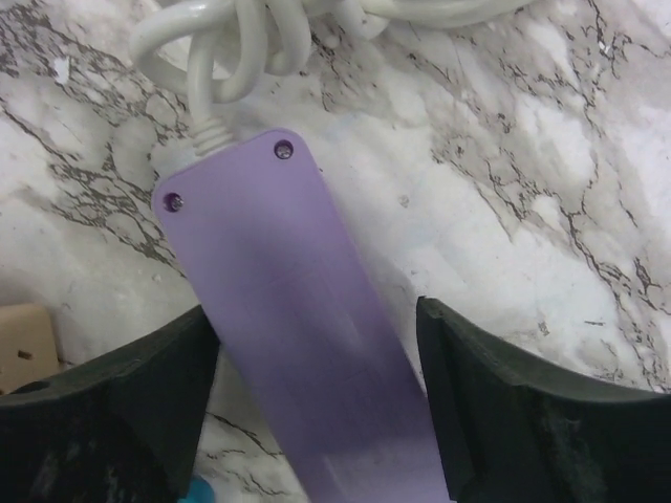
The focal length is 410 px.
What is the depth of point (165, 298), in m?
0.152
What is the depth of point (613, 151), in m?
0.167
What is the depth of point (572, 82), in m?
0.162
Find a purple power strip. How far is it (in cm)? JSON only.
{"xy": [304, 314], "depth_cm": 12.4}
